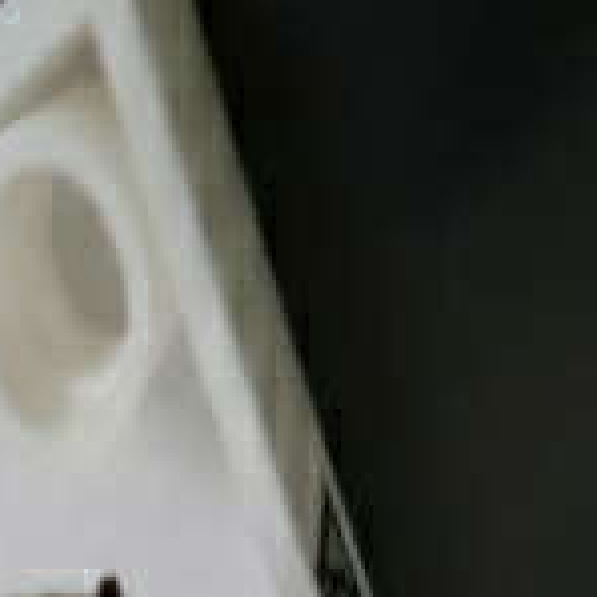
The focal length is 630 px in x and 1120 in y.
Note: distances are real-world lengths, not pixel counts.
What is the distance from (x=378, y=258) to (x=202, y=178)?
0.04 metres

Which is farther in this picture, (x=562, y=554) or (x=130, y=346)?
(x=562, y=554)

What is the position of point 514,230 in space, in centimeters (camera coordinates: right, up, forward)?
(4.3, 0.8, 12.4)

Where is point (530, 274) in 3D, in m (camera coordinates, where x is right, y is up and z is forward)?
(0.047, 0.003, 0.126)

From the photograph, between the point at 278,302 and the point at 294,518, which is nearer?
the point at 294,518

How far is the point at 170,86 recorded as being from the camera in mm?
99

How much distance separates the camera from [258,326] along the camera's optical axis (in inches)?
4.47

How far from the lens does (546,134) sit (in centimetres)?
12.1

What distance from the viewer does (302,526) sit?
0.358ft

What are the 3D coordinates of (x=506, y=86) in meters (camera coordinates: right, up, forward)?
(0.040, 0.023, 0.120)

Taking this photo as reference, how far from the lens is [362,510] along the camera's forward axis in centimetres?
13.8

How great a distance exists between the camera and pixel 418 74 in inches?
4.76

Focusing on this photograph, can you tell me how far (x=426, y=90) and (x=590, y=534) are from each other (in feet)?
0.22

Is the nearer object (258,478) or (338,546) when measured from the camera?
(258,478)

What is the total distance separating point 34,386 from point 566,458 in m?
0.10

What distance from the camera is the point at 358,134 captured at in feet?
0.41

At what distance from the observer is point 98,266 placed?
0.13 metres

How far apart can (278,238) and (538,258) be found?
5.3cm

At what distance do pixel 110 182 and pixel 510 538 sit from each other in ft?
0.30

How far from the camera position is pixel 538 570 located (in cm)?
13.7

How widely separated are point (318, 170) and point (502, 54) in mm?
38
